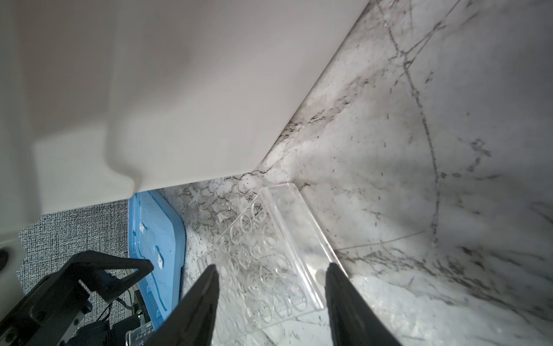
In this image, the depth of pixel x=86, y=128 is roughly 3 in.
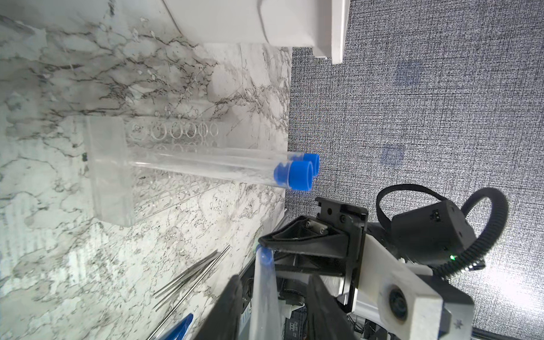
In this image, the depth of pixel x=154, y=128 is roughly 8 in.
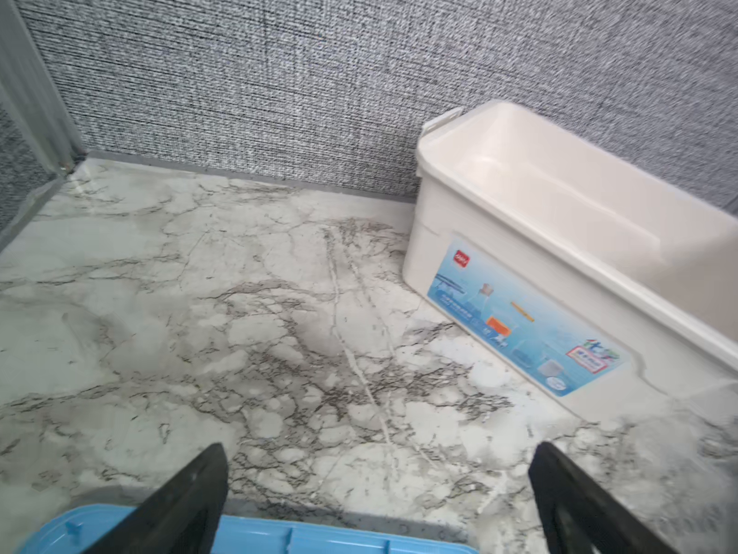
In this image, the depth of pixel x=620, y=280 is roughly 9 in.
